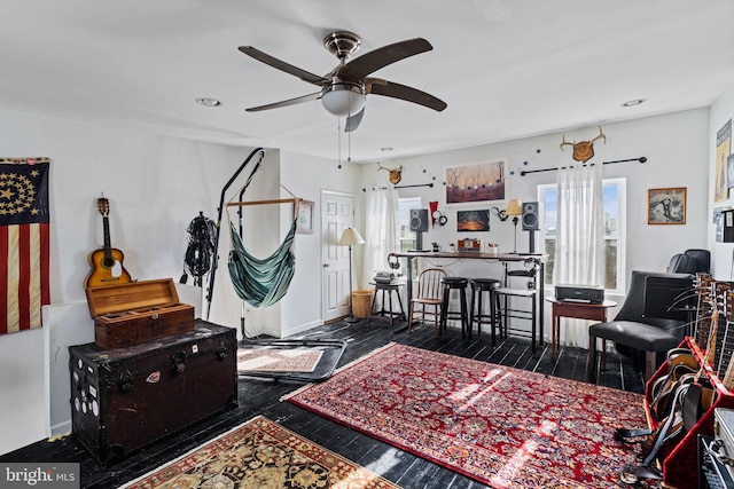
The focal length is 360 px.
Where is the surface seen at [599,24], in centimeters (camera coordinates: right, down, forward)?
(124, -118, 193)

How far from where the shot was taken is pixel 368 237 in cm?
586

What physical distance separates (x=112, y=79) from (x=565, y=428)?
3940 mm

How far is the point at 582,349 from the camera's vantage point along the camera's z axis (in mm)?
4090

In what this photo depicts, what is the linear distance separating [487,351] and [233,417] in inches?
109

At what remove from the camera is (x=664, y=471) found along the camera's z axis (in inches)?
70.0

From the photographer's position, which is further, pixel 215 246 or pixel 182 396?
pixel 215 246

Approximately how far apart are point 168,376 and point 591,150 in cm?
461

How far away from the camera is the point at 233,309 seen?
15.2 ft

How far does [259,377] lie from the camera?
340 centimetres

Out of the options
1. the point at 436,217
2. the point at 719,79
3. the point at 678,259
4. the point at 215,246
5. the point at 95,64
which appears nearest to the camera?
the point at 95,64

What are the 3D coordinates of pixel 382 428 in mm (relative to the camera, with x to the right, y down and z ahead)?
(108, 1293, 2518)

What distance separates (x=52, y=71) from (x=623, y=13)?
3377 mm

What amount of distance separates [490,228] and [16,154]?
4.98 m

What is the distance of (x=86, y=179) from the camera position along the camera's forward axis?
341cm

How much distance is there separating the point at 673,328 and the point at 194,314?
409cm

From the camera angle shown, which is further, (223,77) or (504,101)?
(504,101)

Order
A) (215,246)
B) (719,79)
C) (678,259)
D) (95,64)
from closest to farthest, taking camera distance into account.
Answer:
(95,64)
(719,79)
(678,259)
(215,246)

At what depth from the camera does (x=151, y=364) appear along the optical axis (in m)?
2.37

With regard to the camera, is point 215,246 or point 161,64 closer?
point 161,64

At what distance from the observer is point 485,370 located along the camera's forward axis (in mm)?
3523

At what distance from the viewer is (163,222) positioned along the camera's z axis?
3.97 m

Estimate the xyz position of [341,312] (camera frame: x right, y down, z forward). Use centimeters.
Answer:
(-41, 107, 570)
